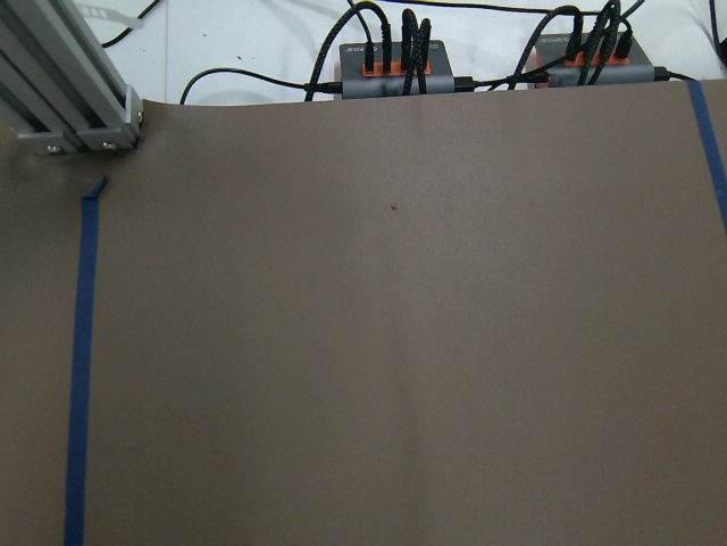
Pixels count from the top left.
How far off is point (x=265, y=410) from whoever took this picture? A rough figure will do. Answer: 30 centimeters
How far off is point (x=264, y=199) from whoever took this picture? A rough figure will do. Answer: 33 centimeters
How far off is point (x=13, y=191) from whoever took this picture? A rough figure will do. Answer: 32 centimeters
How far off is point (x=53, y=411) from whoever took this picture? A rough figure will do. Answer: 29 centimeters
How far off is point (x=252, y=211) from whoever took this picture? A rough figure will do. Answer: 33 centimeters
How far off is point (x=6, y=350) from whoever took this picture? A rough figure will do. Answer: 30 centimeters
